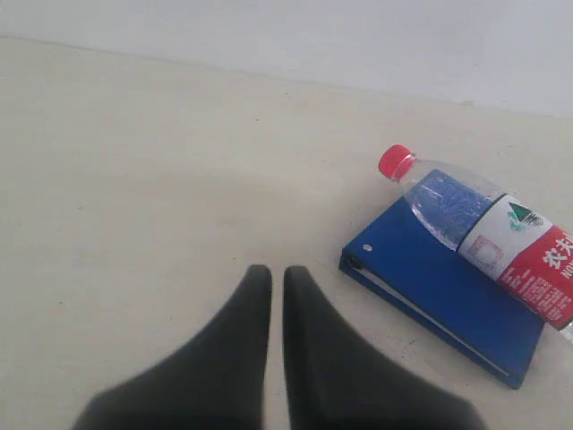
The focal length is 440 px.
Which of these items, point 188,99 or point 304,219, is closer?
point 304,219

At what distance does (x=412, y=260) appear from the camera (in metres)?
0.377

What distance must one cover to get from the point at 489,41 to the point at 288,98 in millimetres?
308

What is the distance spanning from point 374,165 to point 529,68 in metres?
0.349

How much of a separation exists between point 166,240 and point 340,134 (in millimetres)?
290

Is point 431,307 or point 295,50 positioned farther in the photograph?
point 295,50

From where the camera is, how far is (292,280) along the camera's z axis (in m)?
0.107

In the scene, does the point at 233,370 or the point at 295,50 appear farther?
the point at 295,50

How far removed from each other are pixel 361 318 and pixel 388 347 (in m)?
0.029

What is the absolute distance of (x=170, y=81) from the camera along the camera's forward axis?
61.4 centimetres

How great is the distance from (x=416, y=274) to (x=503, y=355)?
0.270 ft

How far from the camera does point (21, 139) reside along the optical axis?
0.449 m

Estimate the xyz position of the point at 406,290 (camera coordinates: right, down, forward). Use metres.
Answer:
(0.096, 0.075, 0.349)

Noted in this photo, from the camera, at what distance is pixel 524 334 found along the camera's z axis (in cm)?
33.9

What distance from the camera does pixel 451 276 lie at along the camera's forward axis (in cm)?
37.1

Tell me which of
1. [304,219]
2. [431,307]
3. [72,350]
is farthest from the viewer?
[304,219]

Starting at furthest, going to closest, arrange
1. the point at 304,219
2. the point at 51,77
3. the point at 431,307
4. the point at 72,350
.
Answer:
the point at 51,77 → the point at 304,219 → the point at 431,307 → the point at 72,350

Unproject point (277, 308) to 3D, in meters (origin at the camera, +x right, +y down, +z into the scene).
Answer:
(-0.002, 0.029, 0.113)

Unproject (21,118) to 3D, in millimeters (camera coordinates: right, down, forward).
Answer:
(-283, -82, 479)

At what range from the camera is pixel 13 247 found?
1.111 ft

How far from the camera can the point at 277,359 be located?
0.310 m

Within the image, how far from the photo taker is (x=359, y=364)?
0.070 m

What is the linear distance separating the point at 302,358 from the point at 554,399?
12.89 inches
